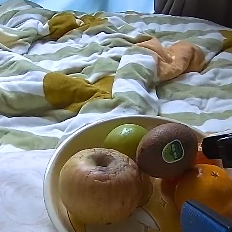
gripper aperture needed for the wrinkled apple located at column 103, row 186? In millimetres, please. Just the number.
70
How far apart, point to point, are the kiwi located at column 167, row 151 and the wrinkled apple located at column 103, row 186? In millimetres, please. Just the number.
60
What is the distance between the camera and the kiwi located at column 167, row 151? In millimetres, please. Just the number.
245
